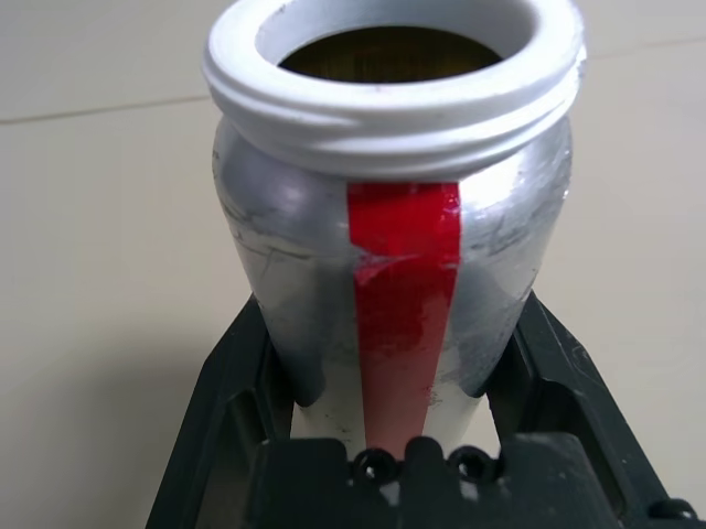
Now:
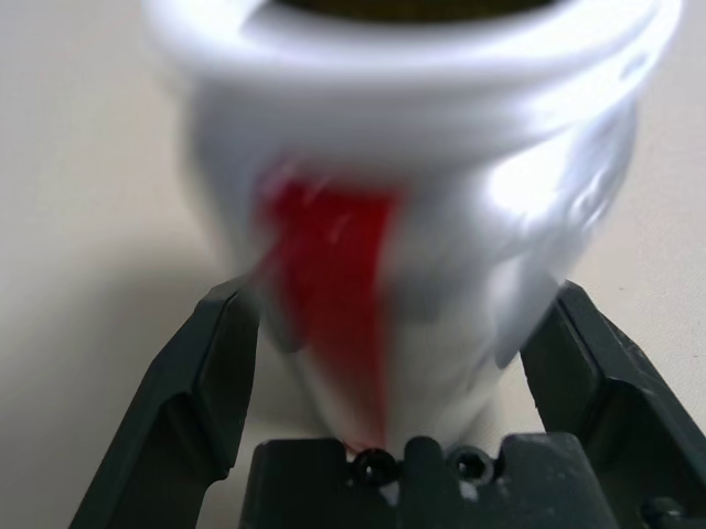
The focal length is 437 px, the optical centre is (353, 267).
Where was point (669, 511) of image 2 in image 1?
on the gripper
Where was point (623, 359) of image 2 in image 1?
on the gripper
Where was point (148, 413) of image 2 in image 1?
on the gripper
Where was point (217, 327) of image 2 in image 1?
on the gripper
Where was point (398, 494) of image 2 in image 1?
on the gripper
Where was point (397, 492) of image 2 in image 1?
on the gripper
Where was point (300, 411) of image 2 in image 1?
hidden
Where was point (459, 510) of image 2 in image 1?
on the gripper
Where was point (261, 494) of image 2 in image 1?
on the gripper
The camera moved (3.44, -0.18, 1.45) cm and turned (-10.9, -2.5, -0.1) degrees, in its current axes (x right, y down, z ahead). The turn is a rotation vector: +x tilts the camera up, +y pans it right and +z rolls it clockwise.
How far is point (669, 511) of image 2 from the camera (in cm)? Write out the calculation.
Match in image 1: it moves with the camera, so can't triangulate
Depth ≈ 5.7 cm
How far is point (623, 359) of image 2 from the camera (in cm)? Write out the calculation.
Match in image 1: it moves with the camera, so can't triangulate
Depth ≈ 8.0 cm
